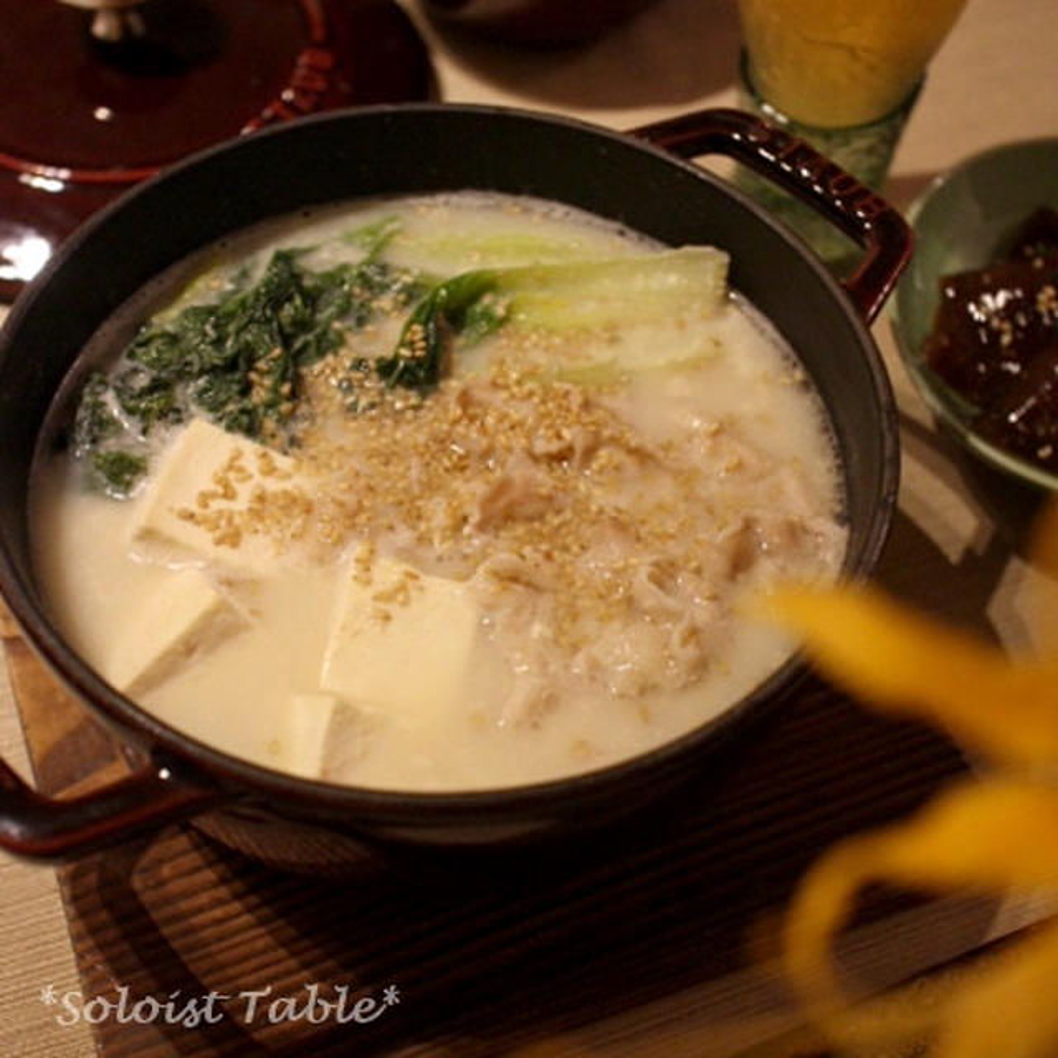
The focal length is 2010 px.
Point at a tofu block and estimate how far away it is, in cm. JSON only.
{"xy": [402, 642], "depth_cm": 45.2}
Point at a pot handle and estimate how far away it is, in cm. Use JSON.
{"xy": [802, 185], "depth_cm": 48.5}
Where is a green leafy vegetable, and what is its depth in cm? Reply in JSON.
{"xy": [233, 354], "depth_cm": 50.6}
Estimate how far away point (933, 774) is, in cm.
46.8
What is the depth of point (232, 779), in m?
0.381
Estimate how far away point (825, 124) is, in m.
0.586
